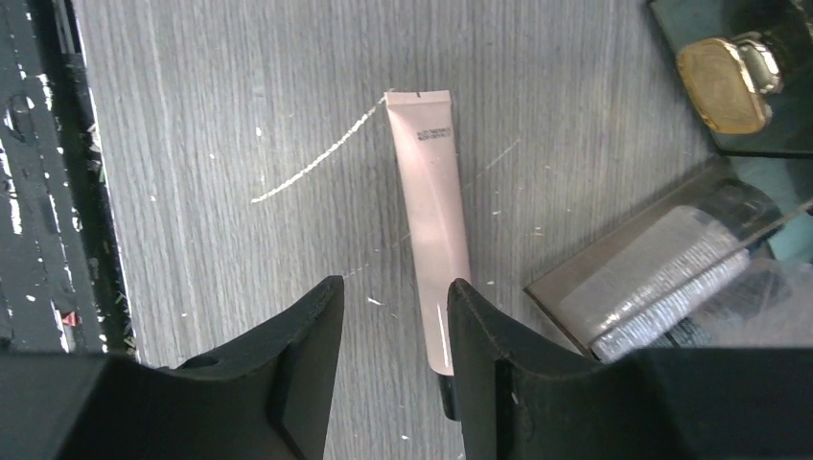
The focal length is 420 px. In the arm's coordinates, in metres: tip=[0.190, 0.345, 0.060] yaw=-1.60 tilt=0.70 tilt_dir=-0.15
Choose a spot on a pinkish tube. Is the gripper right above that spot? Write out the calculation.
Pinkish tube: at (419, 110)
Where the gripper would land: (384, 255)
Offset right in the picture ≈ 0.013 m
Offset up in the picture ≈ 0.063 m
Picture right, in the arm's axes = (cos(yaw), sin(yaw)) = (cos(-1.60), sin(-1.60)) = (-0.029, -1.000)
Picture up, in the arm's axes = (-sin(yaw), cos(yaw)) = (1.000, -0.029)
Move = offset right × picture right + offset up × picture up = 0.013 × (-0.029, -1.000) + 0.063 × (1.000, -0.029) = (0.063, -0.015) m
Target = tip + move = (0.190, 0.345) + (0.063, -0.015) = (0.253, 0.330) m
Length of the move = √(0.063² + (-0.015)²) = 0.065 m
Lined up (within 0.02 m)? 0.065 ≥ 0.02, so no
